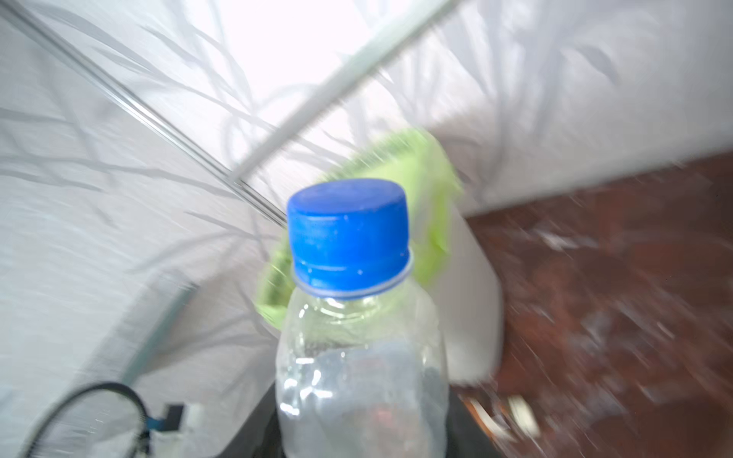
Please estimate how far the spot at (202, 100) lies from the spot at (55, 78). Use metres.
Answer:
0.318 m
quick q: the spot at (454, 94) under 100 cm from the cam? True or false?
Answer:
True
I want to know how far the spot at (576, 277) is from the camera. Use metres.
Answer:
0.392 m
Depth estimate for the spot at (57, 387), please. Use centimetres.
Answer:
51.4 cm
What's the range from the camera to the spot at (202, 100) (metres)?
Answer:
0.616 m
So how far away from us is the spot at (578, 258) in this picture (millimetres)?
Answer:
403 mm
